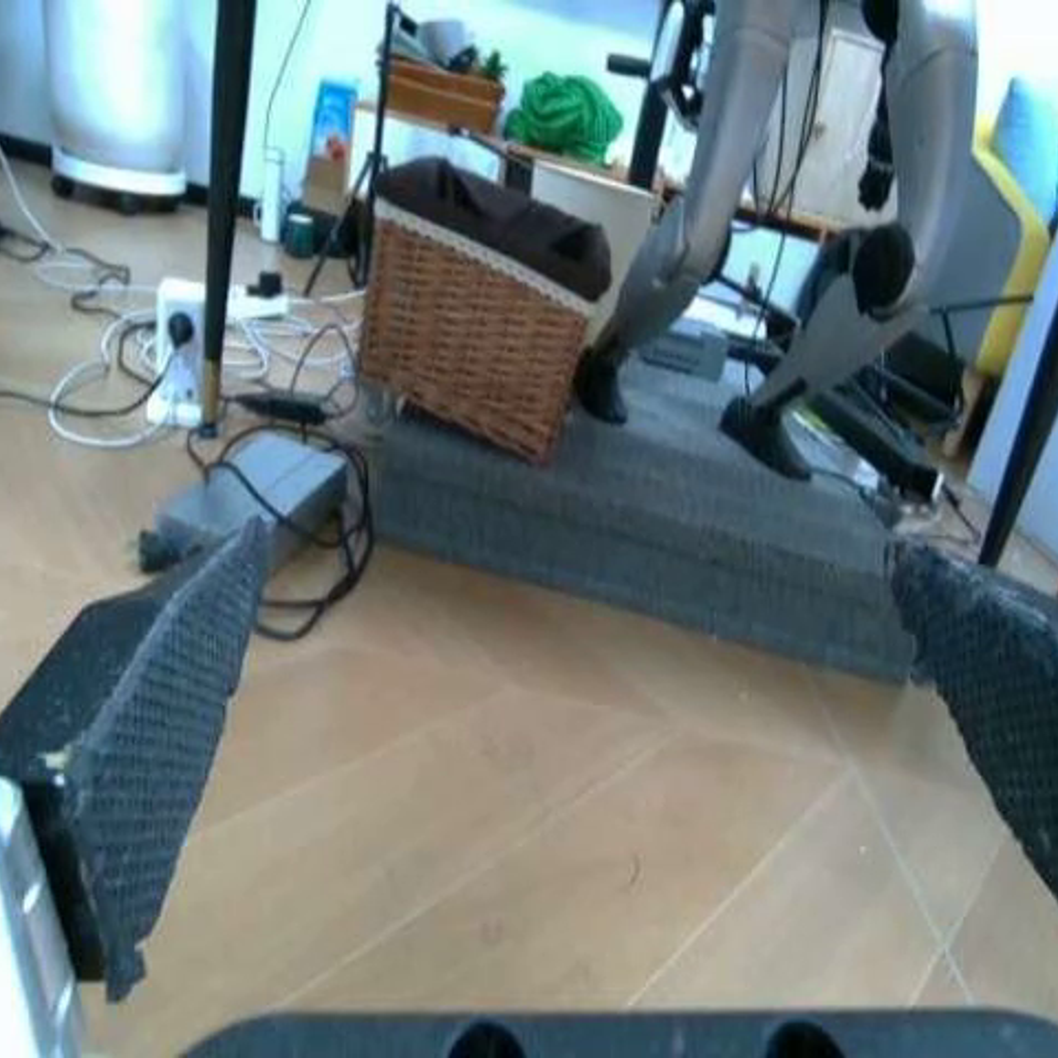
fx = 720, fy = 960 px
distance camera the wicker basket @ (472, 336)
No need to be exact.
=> It's about 0.95 m away.
